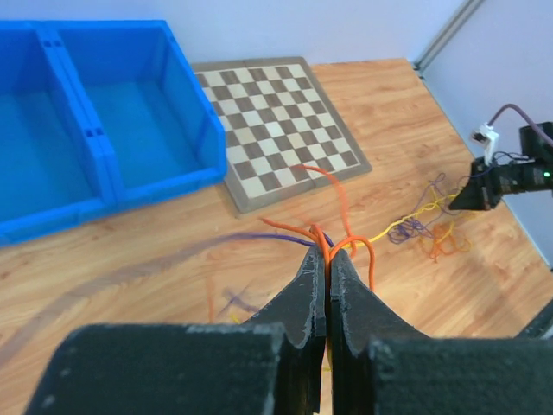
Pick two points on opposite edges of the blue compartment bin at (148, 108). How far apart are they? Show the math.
True span ≈ 15.1 cm
Opposite edges: (89, 121), (195, 78)
Span in pixels = sqrt((195 - 89)^2 + (121 - 78)^2) = 114 px
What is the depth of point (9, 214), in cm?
44.7
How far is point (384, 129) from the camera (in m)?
0.84
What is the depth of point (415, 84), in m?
0.98
